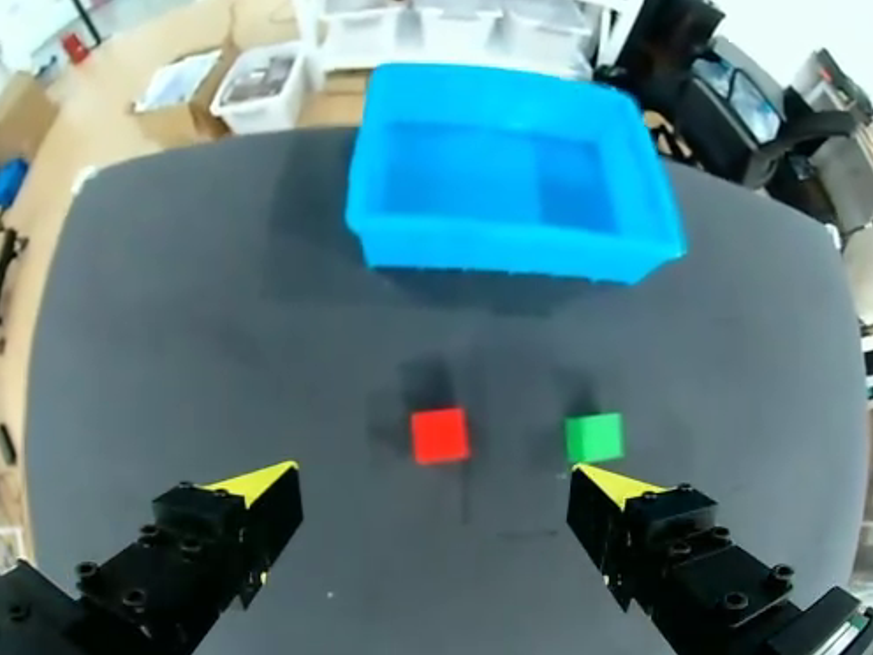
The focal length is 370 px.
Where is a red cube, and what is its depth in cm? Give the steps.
Pixel: (437, 435)
Endpoints: (410, 440), (466, 433)
Apparent span = √((466 - 410)² + (440 - 433)²) = 56 px
Real span ≈ 3.4 cm
Depth = focal length · real span / apparent span = 370 · 3.4 / 56 = 22.5 cm
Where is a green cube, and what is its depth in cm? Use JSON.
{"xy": [594, 435], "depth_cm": 22.2}
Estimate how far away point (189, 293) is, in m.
0.258
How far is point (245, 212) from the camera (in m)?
0.281
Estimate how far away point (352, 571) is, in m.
0.217
